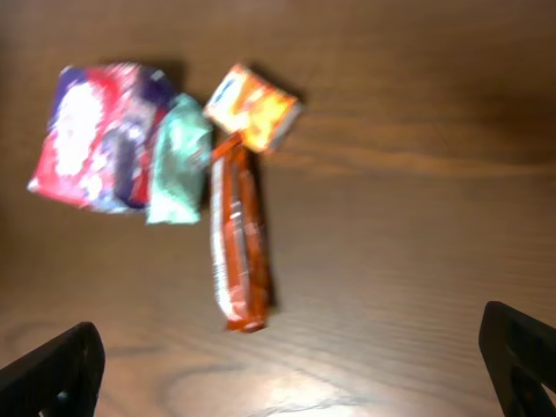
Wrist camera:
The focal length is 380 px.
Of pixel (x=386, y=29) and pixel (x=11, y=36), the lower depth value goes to pixel (x=386, y=29).
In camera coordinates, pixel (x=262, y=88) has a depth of thirty-three centimetres.
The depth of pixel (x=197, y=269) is thirty-six centimetres.
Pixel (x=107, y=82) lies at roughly thirty-five centimetres from the camera.
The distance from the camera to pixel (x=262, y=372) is thirty-three centimetres.
